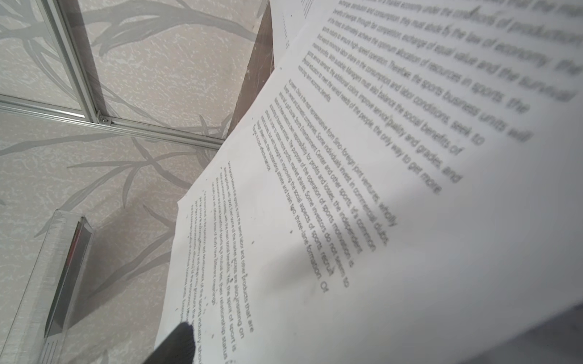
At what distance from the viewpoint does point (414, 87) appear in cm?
10.2

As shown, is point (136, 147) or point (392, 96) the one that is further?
point (136, 147)

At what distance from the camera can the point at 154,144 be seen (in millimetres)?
790

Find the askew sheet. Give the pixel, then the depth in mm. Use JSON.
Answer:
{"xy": [352, 239], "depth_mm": 99}

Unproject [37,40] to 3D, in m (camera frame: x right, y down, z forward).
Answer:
(-0.561, -0.292, 0.523)

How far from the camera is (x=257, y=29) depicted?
55.5cm

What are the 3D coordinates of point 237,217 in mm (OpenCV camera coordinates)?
(-38, 23, 168)

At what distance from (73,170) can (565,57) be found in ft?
2.99

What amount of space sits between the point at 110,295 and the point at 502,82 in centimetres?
79.3

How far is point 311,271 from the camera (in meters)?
0.11

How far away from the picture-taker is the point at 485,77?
8.3 cm

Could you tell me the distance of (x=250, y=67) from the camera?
0.55 m

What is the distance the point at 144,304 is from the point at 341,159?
0.71 meters

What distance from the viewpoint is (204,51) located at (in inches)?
23.12

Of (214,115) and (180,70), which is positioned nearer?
(180,70)

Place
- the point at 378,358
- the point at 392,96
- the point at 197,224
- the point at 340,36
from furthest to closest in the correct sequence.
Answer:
the point at 197,224, the point at 340,36, the point at 392,96, the point at 378,358

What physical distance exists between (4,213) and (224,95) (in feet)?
2.03

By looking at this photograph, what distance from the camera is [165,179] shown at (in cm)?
76.0
